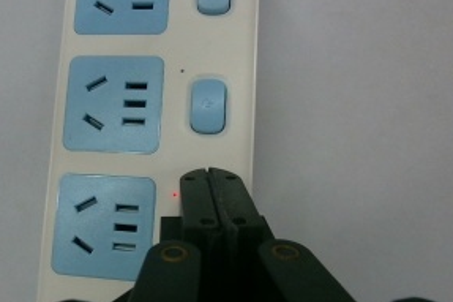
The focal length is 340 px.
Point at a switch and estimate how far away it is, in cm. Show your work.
Position in the image: (209, 89)
Edge pixels: (206, 133), (209, 80)
Apparent size = √((209 − 206)² + (133 − 80)²) = 53 px
Actual size ≈ 1.8 cm
Distance = focal length × actual size ÷ apparent size = 340 × 1.8 ÷ 53 = 11.5 cm
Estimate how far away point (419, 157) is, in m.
0.135
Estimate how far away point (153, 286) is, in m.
0.062
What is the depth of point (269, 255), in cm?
7.0
